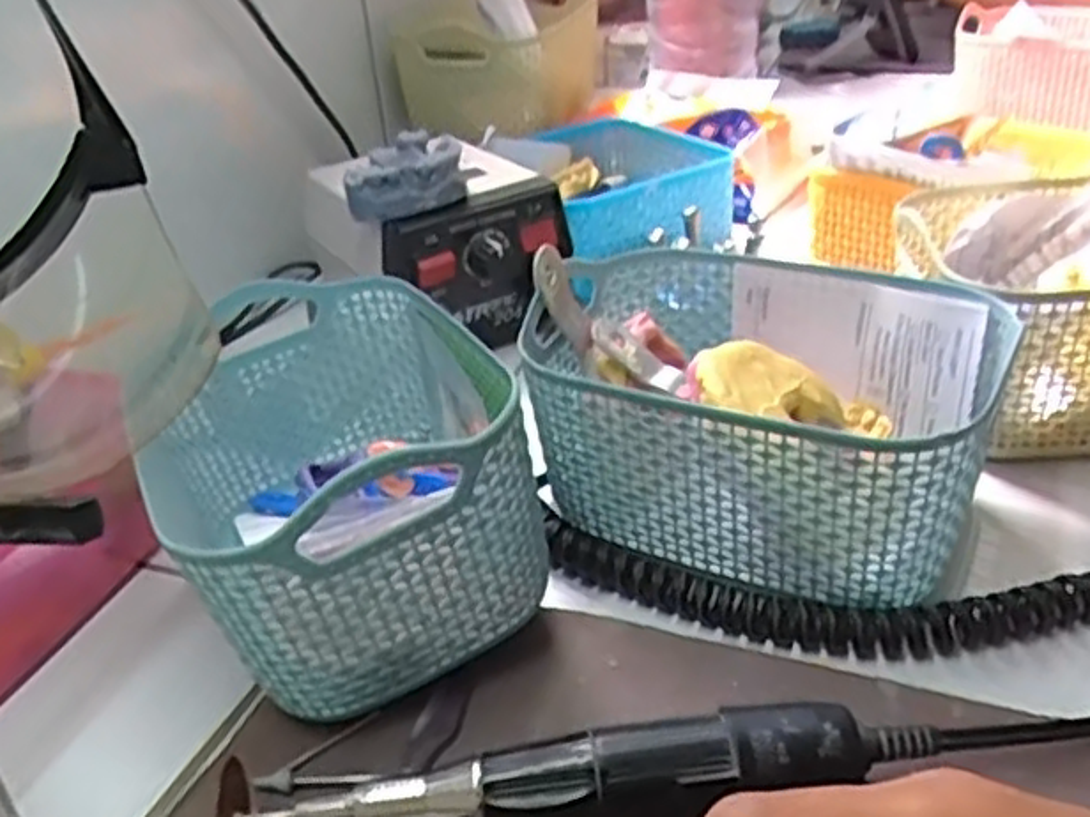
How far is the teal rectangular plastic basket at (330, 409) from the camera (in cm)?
37.2
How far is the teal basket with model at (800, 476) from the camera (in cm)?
39.5
